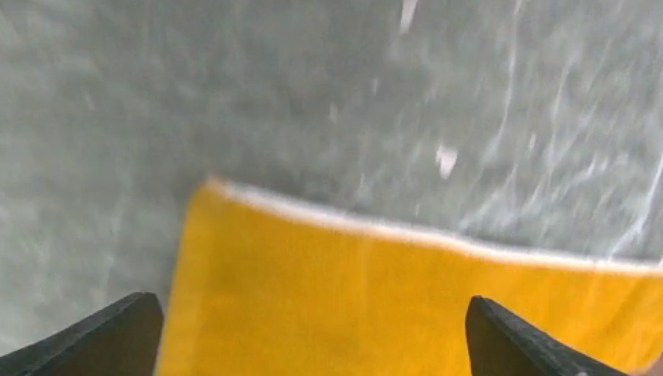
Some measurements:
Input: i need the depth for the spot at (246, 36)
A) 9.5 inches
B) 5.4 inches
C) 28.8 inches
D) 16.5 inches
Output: A
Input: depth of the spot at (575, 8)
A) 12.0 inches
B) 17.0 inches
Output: A
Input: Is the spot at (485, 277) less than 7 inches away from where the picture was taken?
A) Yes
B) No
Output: B
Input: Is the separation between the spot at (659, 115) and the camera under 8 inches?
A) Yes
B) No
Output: B
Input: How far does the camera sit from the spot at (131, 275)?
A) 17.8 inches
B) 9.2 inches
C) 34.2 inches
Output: B
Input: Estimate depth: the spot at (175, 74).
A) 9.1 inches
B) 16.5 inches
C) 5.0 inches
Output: A
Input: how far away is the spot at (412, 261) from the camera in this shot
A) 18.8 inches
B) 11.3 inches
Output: B
